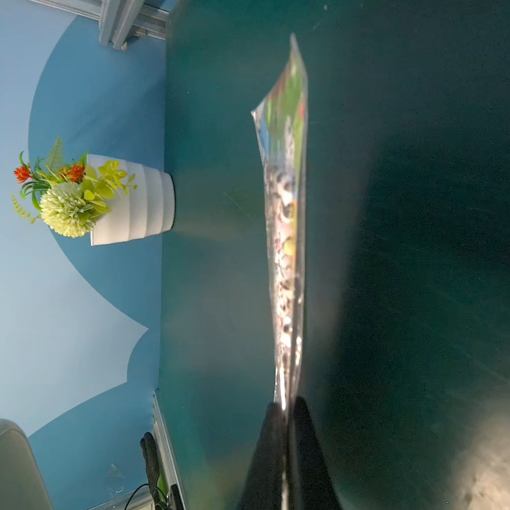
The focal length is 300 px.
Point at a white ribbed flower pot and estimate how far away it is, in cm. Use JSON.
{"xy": [139, 217], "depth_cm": 43.5}
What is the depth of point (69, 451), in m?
0.67
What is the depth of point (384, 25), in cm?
13.7
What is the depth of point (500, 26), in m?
0.10
